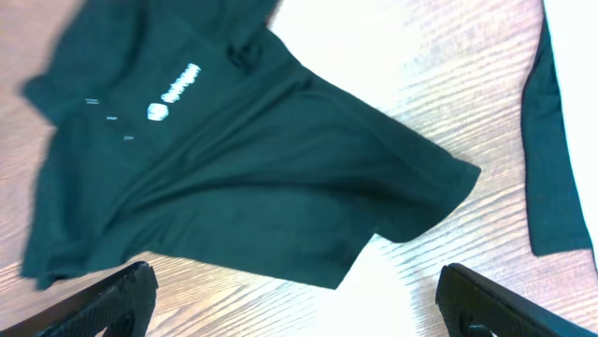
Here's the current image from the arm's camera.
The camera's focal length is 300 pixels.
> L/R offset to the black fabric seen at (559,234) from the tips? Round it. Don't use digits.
twelve inches right
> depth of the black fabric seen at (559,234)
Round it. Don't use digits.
fourteen inches
